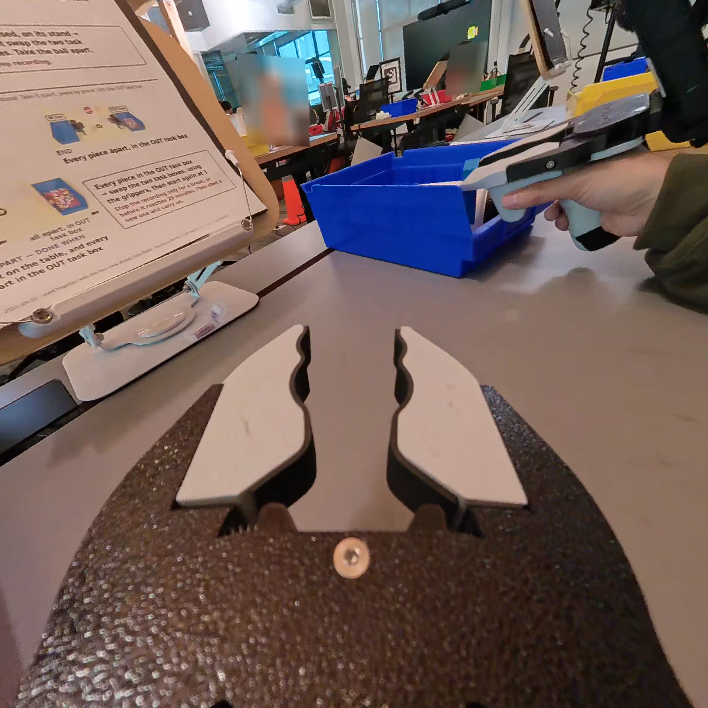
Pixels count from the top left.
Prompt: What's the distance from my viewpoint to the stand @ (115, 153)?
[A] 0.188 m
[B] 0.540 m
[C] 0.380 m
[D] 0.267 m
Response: [D]

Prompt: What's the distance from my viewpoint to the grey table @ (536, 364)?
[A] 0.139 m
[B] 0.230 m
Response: [B]

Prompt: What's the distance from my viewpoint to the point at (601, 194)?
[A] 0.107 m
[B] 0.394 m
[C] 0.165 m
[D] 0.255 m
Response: [D]

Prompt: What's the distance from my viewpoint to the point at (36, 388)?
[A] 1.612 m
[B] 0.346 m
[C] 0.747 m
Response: [B]

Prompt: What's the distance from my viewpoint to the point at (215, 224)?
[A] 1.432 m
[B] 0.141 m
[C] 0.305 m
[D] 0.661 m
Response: [C]

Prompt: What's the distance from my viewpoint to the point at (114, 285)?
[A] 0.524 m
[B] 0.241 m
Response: [B]

